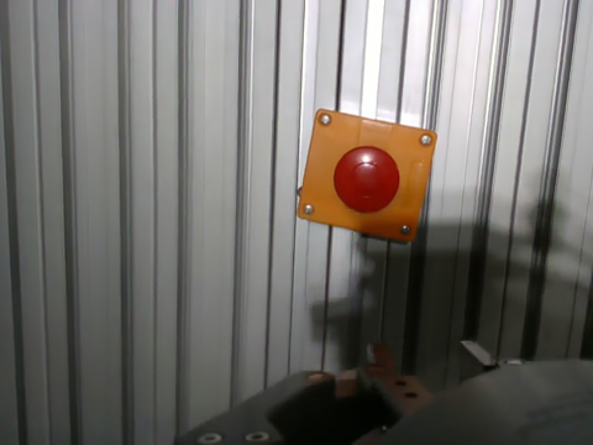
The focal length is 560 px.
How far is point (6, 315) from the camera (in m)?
0.451
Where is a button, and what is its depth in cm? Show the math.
Location: (367, 172)
Endpoints: (334, 179), (398, 179)
Span in the image = 398 - 334 = 64 px
Actual span: about 3.9 cm
Distance from the camera = focal length * actual span / span in the image = 560 * 3.9 / 64 = 34.1 cm
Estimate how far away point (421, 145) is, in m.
0.352
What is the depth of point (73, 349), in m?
0.453
